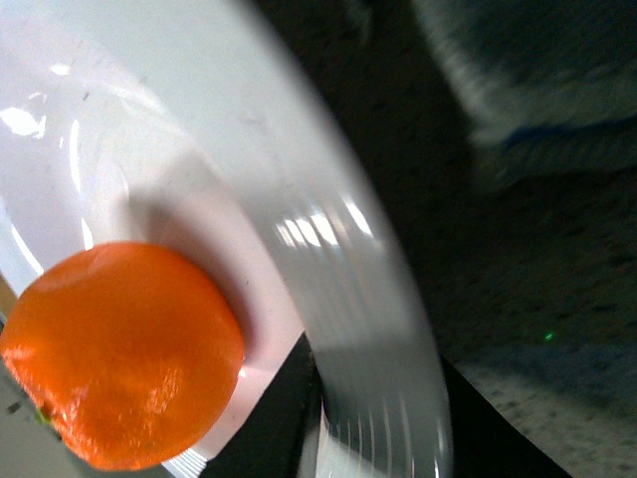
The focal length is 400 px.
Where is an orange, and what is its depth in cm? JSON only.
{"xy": [122, 343], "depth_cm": 11.1}
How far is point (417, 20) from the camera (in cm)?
7.0
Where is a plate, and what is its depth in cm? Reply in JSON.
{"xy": [111, 107], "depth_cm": 12.5}
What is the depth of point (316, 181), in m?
0.06
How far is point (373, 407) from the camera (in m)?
0.07
